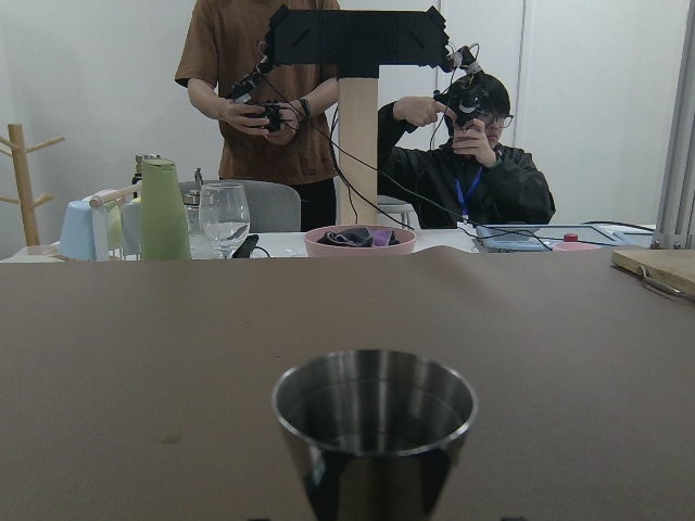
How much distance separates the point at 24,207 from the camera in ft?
3.316

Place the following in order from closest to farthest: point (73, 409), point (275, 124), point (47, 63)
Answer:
1. point (73, 409)
2. point (275, 124)
3. point (47, 63)

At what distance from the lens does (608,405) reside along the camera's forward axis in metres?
0.331

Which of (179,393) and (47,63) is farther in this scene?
(47,63)

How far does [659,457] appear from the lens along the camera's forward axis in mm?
279

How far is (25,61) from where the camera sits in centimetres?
228.8

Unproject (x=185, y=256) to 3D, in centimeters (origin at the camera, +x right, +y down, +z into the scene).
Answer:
(-24.6, -1.0, 76.3)

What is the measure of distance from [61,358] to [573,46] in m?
2.753

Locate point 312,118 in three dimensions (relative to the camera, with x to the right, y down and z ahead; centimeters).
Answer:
(-11.2, -45.0, 157.3)

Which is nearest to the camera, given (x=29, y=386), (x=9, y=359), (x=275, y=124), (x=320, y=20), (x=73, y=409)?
(x=73, y=409)

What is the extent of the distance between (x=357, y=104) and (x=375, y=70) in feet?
0.299

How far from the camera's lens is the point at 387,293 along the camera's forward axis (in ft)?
1.813

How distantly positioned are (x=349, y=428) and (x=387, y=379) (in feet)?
0.059

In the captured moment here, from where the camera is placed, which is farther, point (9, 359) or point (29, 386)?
point (9, 359)

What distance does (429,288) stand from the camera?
1.883 ft

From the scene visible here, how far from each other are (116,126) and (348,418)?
8.586ft

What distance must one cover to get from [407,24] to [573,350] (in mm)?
1014

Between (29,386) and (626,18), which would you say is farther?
(626,18)

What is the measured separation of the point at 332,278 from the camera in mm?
607

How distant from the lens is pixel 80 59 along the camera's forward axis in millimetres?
2310

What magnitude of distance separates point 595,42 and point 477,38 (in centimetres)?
60.7

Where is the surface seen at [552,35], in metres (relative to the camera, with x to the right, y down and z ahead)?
(1.005, -1.124, 2.481)

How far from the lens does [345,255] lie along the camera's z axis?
0.782 meters
